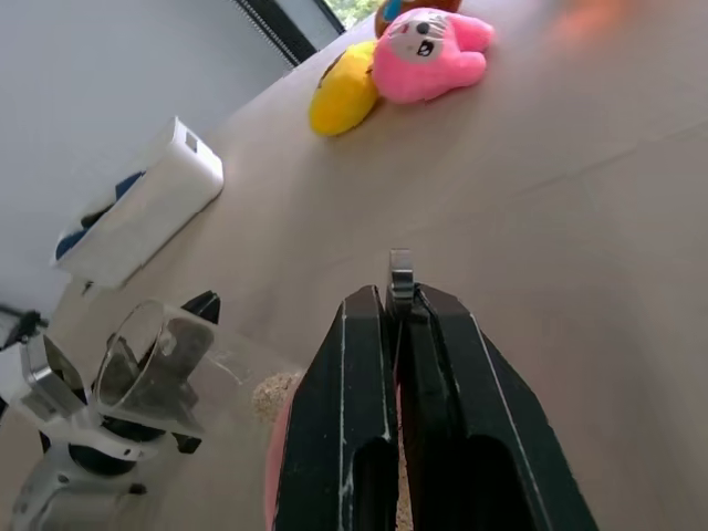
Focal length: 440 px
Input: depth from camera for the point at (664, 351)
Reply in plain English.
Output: The camera is separated from the point at (664, 351) by 6.9 in.
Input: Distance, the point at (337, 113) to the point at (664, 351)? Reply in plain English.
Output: The distance of the point at (337, 113) from the point at (664, 351) is about 12.7 in.
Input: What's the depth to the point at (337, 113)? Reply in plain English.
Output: Along the camera's viewing axis, the point at (337, 113) is 16.0 in out.
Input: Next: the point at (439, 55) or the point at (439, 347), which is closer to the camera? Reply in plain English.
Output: Depth-wise, of the point at (439, 55) and the point at (439, 347), the nearer is the point at (439, 347).
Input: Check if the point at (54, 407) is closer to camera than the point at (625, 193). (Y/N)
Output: N
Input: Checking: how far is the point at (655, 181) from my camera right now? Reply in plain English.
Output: The point at (655, 181) has a depth from the camera of 8.4 in.
